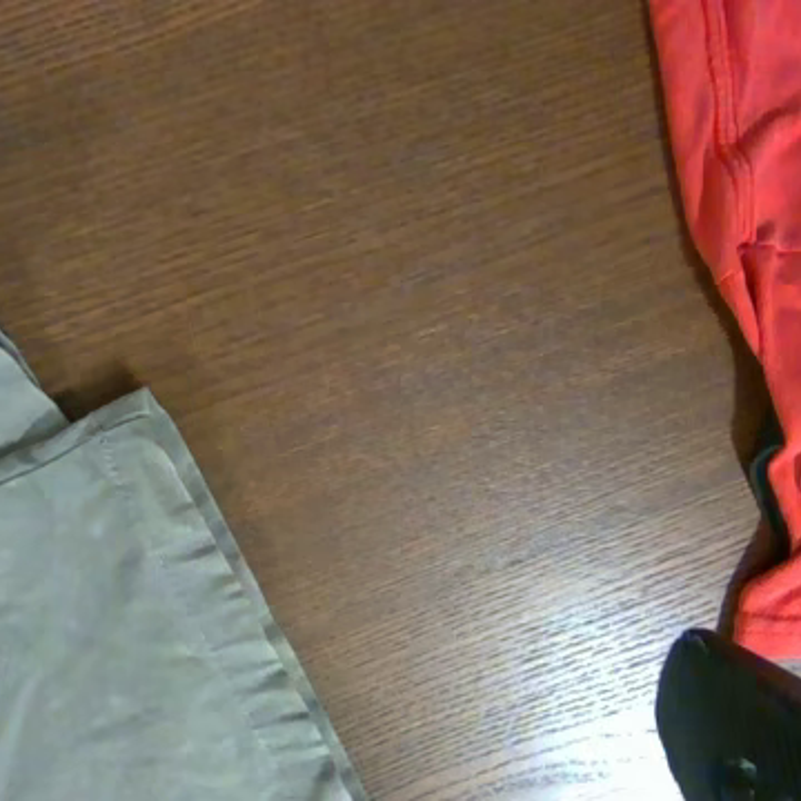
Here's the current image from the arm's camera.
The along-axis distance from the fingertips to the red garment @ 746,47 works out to 178 mm.
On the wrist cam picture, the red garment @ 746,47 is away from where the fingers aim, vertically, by 78 mm up.
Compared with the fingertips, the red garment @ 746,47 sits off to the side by 131 mm to the right.
